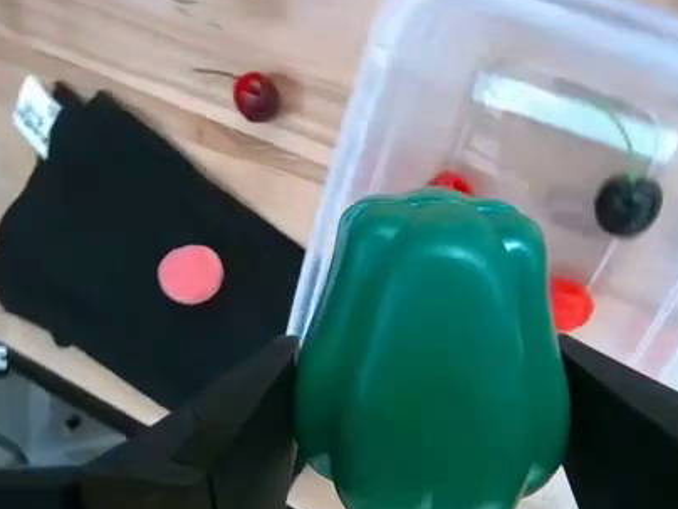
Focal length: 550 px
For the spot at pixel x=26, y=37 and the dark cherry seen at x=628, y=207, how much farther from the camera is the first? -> 12.9 centimeters
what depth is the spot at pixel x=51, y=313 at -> 34.5 centimeters
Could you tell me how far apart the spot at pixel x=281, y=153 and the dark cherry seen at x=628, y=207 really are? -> 16.5 centimeters
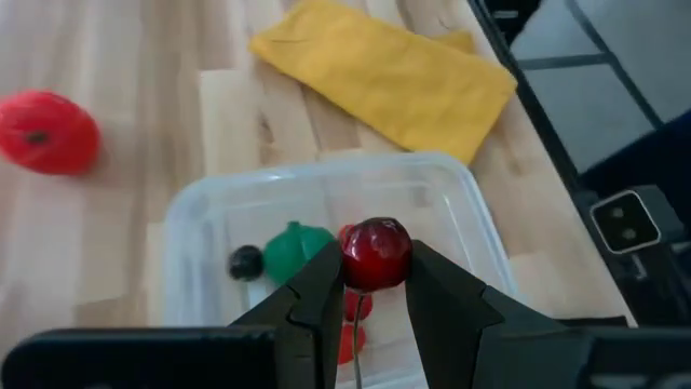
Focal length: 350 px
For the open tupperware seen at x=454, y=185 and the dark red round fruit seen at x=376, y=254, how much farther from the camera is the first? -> 12.3 centimeters
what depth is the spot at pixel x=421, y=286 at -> 8.6 centimeters
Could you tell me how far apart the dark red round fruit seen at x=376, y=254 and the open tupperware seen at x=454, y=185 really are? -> 13.8 centimeters
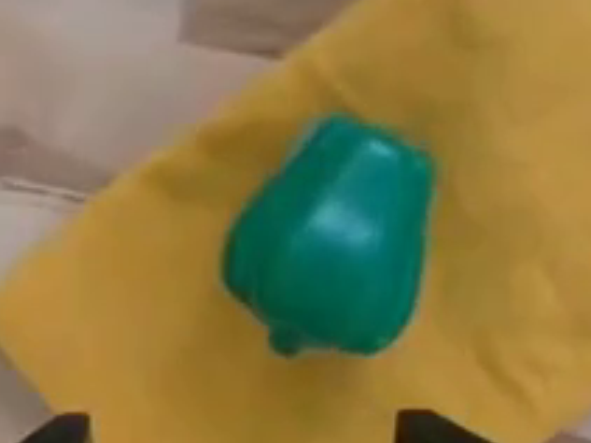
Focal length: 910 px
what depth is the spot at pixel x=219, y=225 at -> 24.7 centimeters
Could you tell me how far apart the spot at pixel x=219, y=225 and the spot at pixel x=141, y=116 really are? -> 3.6 centimeters
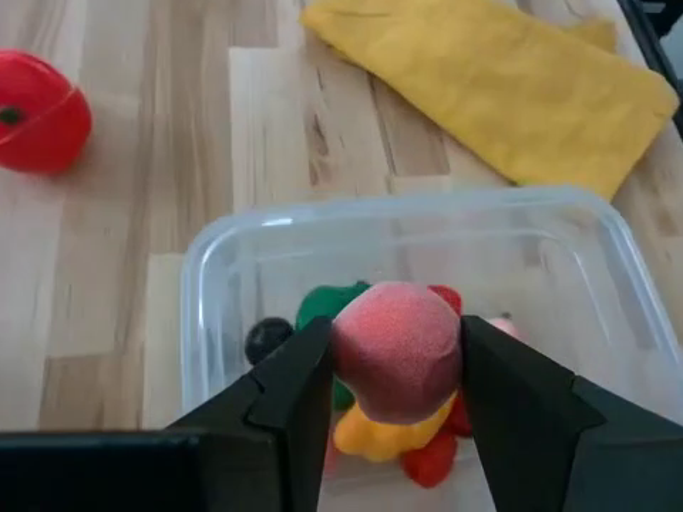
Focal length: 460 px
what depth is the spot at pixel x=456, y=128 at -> 28.9 centimeters
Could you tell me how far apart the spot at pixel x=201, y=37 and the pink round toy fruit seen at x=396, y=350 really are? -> 28.4 centimeters
